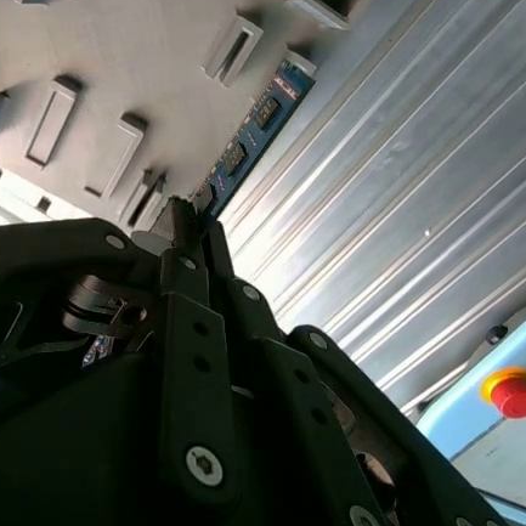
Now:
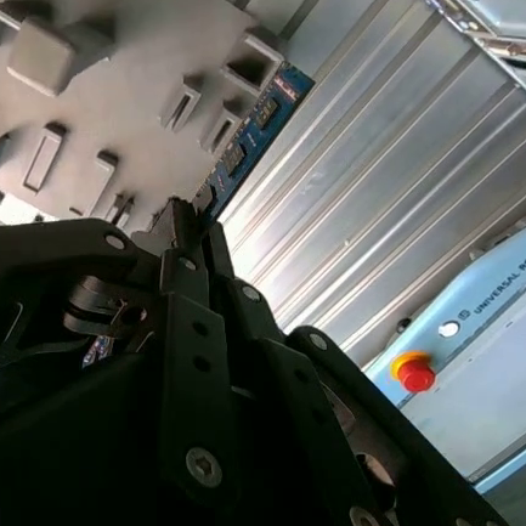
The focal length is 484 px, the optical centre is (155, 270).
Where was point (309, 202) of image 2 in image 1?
[385, 181]
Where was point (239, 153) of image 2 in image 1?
on the gripper
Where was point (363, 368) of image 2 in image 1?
[437, 385]
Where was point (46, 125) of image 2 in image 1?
[56, 78]
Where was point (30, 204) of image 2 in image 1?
[35, 184]
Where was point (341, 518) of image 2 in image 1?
on the gripper
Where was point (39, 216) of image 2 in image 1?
[45, 199]
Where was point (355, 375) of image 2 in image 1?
on the gripper
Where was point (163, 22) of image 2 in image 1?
out of view
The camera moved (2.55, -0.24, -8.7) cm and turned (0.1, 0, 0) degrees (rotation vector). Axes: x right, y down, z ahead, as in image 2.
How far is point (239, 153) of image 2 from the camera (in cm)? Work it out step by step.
Match in image 1: it moves with the camera, so can't triangulate
Depth: about 14.9 cm
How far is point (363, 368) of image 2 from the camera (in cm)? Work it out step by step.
Match in image 1: (437, 385)
Lens distortion: small
Without the rotation = (437, 385) rotated by (-0.1, 0, 0) degrees = (437, 386)
Parallax in x = 437 - 363 = 74 px
Pixels from centre = 437 - 155 = 282 px
Depth = (focal length * move right - pixels from centre * move ahead) / parallax = (484 * 2.55 - 282 * (-8.7)) / 74 = (1234.2 - (-2453.4)) / 74 = 3687.6 / 74 = 49.8 cm
